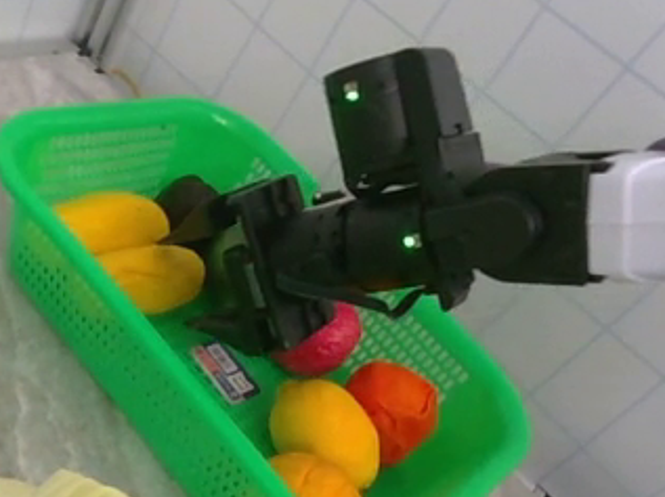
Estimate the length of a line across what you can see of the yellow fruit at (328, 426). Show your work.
Physical size ≈ 7.5 cm
Endpoints: (275, 402), (378, 450)
Size in the image = √((378 − 275)² + (450 − 402)²) = 114 px
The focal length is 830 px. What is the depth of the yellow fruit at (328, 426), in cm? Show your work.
Distance = focal length × physical size / size in the image = 830 × 7.5 / 114 = 54.6 cm
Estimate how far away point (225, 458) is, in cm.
45.5
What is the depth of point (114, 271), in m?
0.555
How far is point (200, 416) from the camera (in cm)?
44.2
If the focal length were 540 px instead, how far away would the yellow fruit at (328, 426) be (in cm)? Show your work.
Distance = focal length × physical size / size in the image = 540 × 7.5 / 114 = 35.5 cm
